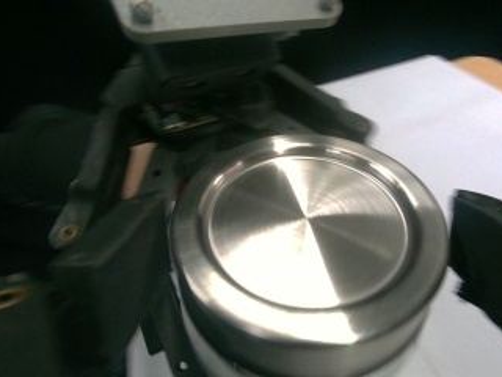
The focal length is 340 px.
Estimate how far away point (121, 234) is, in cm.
7.0
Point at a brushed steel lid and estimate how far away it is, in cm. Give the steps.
Pixel: (308, 228)
Opposite edges: (174, 255), (446, 255)
Size in pixels = 446 - 174 = 272 px
Real size ≈ 6.0 cm
Distance = focal length · real size / size in pixels = 340 · 6.0 / 272 = 7.5 cm
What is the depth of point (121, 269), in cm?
6.8
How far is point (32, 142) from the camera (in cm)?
21.1
